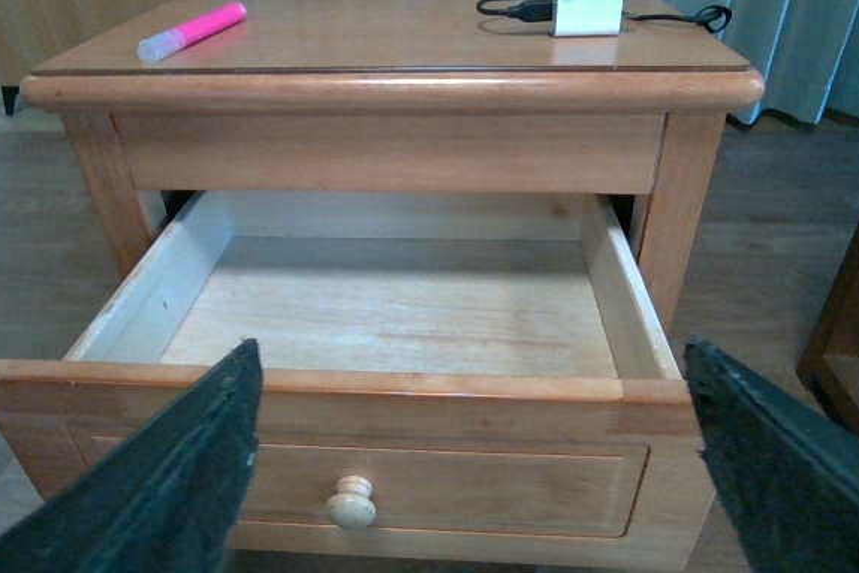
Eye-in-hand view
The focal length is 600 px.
[request] How much is the width of the pale knob?
Options: 0.02 metres | 0.01 metres
[reply] 0.02 metres
